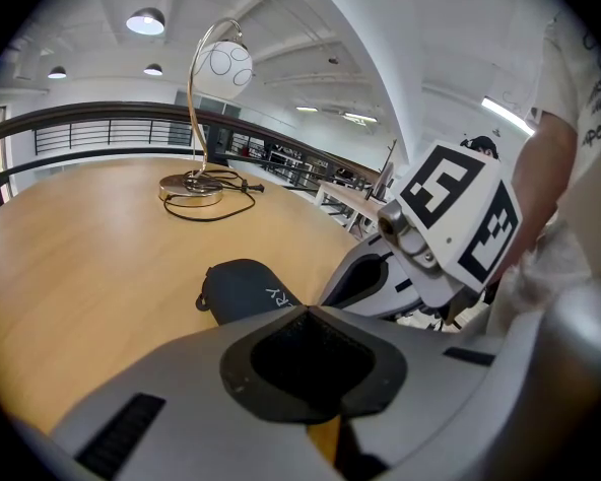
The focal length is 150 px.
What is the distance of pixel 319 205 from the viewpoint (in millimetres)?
1319

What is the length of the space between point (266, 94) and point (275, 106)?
590 millimetres

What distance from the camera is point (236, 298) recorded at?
0.113 m

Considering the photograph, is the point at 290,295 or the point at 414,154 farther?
the point at 414,154

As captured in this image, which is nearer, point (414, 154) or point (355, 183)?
point (355, 183)

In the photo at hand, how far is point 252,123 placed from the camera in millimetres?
808

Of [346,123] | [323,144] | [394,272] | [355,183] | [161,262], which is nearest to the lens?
[394,272]

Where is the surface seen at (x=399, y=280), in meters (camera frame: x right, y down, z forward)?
(0.079, 0.033, 0.108)

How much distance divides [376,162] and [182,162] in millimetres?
5774

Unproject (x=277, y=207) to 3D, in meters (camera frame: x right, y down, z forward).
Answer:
(-0.065, -0.094, 0.425)

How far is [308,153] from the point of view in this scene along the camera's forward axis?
130.2 centimetres

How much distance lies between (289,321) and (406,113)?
3925 millimetres

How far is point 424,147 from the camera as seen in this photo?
370.3cm

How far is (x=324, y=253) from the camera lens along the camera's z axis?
1.017ft

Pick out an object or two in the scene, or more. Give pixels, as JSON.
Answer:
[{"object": "dark zipped glasses case", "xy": [244, 287]}]

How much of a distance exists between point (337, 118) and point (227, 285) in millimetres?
6692

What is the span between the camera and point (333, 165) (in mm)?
1613

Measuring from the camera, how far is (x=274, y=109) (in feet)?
15.835
